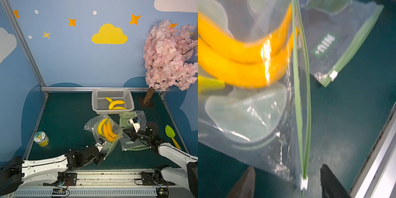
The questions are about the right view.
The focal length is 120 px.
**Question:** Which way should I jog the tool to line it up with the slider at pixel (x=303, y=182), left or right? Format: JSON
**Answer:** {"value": "right"}

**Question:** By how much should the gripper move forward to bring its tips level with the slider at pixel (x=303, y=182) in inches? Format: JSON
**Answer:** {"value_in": 1.2}

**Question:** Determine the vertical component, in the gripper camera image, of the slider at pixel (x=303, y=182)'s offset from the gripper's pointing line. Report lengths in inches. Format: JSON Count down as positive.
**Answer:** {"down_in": 3.2}

